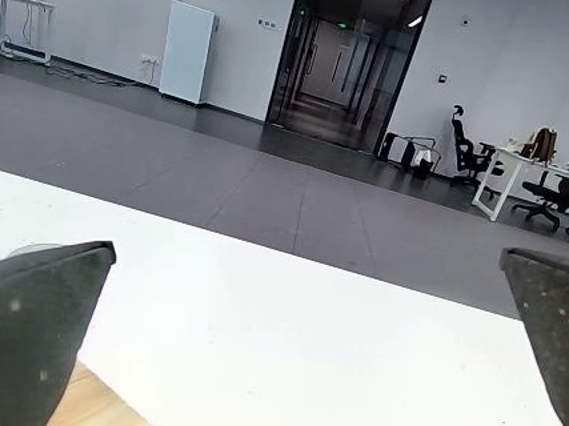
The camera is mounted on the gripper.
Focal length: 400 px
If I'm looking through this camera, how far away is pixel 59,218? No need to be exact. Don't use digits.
thirty-eight centimetres
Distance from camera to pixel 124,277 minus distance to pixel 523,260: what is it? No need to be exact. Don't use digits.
twenty-four centimetres
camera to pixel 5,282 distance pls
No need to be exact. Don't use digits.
six centimetres
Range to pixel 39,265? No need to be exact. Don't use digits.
seven centimetres
